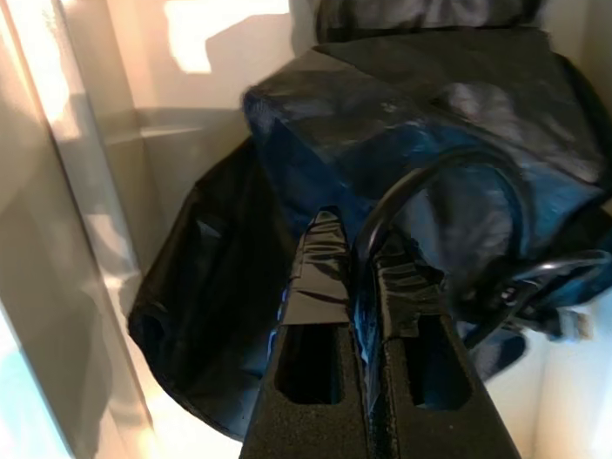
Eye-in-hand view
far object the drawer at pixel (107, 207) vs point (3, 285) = the drawer at pixel (107, 207)
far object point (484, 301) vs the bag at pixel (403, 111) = point (484, 301)
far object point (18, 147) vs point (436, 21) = point (436, 21)
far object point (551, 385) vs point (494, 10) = point (551, 385)
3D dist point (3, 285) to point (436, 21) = 129 millimetres
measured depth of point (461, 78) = 147 millimetres
